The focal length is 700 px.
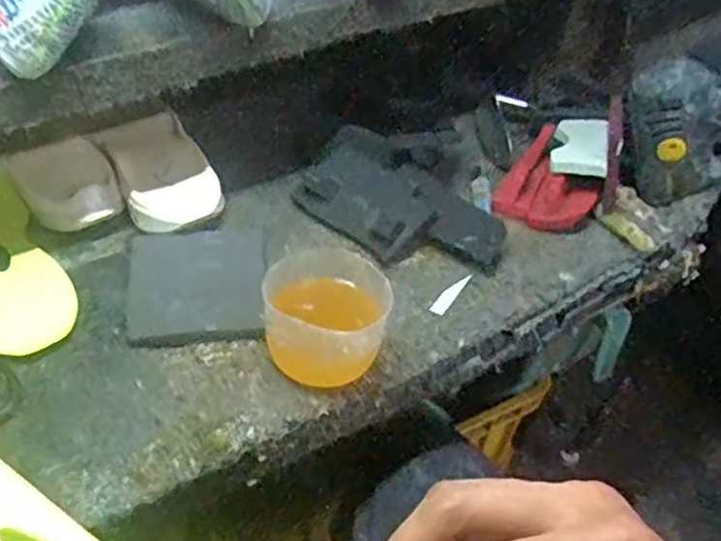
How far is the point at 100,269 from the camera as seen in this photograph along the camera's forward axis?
644 mm

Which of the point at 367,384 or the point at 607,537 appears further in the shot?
the point at 367,384

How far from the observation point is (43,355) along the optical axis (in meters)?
0.57

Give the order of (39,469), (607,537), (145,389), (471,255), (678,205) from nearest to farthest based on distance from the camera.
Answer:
(607,537) → (39,469) → (145,389) → (471,255) → (678,205)

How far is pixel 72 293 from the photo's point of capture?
614 millimetres

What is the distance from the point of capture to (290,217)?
2.230 ft

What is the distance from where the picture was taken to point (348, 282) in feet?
1.83

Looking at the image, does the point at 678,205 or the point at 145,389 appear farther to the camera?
the point at 678,205

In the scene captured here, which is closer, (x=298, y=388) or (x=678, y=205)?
(x=298, y=388)

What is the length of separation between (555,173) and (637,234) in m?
0.10

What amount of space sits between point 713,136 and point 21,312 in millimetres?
696

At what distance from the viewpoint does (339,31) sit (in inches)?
24.79

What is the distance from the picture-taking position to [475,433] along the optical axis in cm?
97.4

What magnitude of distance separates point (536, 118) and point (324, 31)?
0.30m

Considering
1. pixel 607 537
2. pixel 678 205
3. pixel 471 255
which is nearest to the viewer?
pixel 607 537

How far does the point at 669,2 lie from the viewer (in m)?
0.73

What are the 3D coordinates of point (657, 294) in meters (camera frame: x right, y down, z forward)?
(0.300, 0.026, 0.723)

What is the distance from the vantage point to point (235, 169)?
0.70 meters

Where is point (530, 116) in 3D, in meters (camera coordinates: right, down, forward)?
(0.191, -0.174, 0.814)

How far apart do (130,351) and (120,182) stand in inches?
7.31

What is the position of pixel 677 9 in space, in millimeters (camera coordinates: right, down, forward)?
(317, -261, 734)

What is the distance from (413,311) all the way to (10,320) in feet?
1.15

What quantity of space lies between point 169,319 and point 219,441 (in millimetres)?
120
